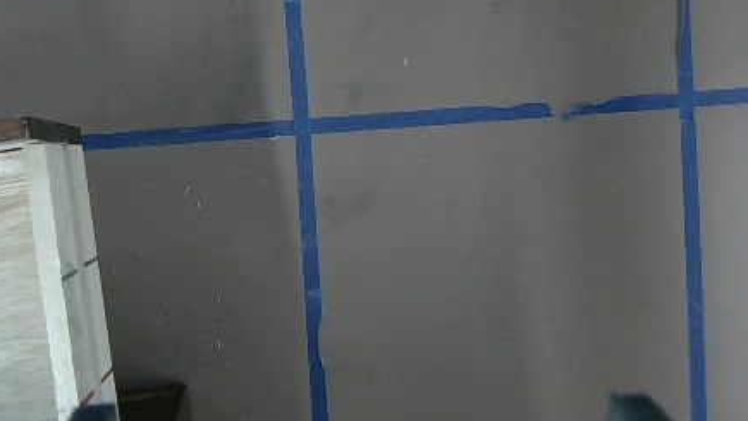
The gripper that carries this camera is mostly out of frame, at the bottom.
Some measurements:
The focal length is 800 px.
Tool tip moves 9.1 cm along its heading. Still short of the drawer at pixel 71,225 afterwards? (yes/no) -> yes
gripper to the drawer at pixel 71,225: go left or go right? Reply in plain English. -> The answer is left.
